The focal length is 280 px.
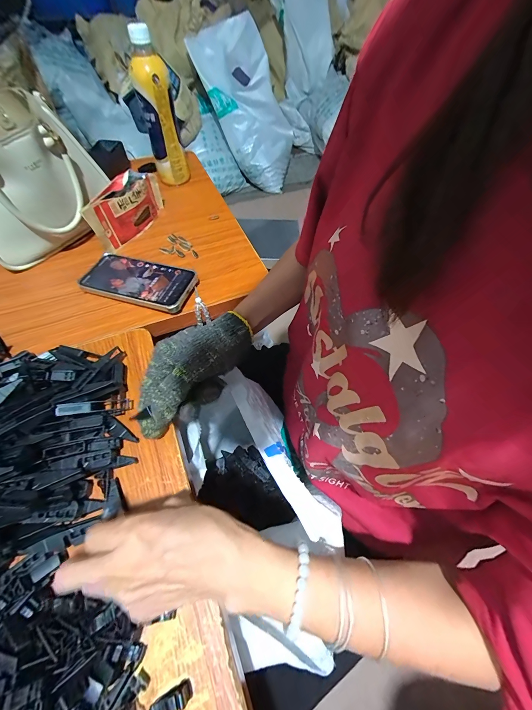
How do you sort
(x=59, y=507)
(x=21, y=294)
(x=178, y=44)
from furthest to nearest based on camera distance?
(x=178, y=44)
(x=21, y=294)
(x=59, y=507)

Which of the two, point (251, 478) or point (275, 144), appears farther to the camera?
point (275, 144)

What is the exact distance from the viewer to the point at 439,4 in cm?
13.4

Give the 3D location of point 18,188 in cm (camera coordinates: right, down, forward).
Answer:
(-32.9, -22.2, 36.6)

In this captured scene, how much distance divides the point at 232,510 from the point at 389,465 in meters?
0.373

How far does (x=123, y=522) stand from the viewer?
19.6 centimetres

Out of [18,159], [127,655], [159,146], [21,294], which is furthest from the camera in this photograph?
[159,146]

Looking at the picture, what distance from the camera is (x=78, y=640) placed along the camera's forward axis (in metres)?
0.211

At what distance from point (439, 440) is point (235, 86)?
1775 mm

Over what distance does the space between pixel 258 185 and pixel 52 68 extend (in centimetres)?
102.8

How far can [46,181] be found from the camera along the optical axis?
385mm

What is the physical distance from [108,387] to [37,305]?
21.3cm

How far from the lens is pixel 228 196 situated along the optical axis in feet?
5.189

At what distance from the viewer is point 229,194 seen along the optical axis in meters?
1.592

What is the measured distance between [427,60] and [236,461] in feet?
1.760

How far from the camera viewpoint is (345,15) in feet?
5.467

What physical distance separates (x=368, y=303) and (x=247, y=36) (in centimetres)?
172.3

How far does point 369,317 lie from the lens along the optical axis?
0.557 feet

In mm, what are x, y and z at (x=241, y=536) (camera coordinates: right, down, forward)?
(-19, 140, 213)

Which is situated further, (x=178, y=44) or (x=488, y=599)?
(x=178, y=44)

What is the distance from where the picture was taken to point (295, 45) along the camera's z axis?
1.624 m

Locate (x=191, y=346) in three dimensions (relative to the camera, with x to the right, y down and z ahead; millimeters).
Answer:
(-76, -9, 281)

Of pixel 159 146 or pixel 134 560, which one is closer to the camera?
pixel 134 560
